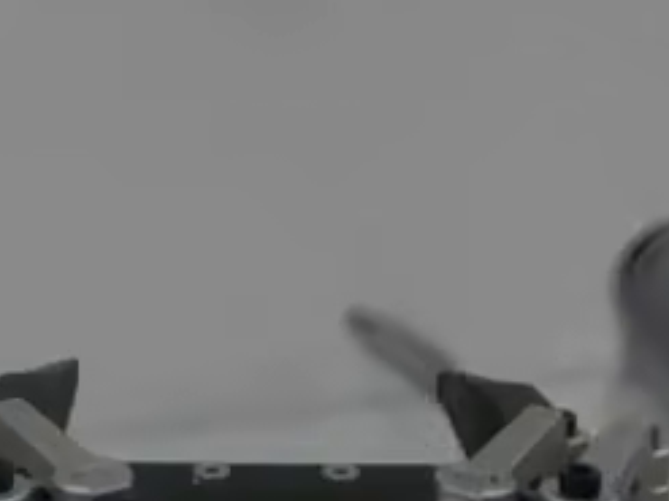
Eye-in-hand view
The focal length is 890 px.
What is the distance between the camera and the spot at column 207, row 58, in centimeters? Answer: 55.1 centimeters
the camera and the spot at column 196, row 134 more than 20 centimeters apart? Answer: yes
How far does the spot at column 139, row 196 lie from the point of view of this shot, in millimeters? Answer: 582 millimeters
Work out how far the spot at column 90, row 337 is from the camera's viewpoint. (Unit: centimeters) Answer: 61.6 centimeters
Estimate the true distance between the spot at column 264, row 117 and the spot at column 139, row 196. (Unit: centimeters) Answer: 9.8 centimeters
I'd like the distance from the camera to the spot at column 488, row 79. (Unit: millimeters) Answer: 591 millimeters
